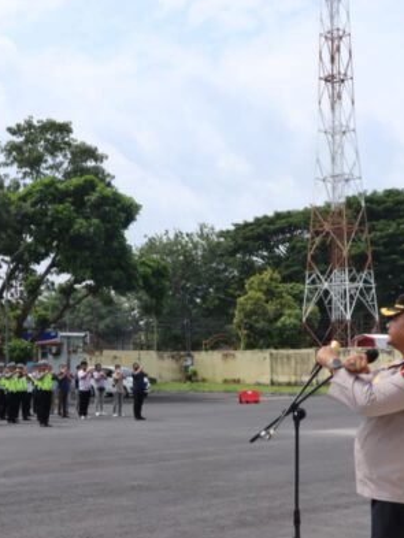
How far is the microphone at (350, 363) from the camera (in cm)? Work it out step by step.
Edges: (316, 352), (369, 368)
Actual span across the view ≈ 26.2 cm
Span in pixels = √((369 - 316)² + (368 - 352)²) = 55 px
Focal length ≈ 890 px
Depth = focal length · actual span / span in pixels = 890 · 26.2 / 55 = 424.0 cm
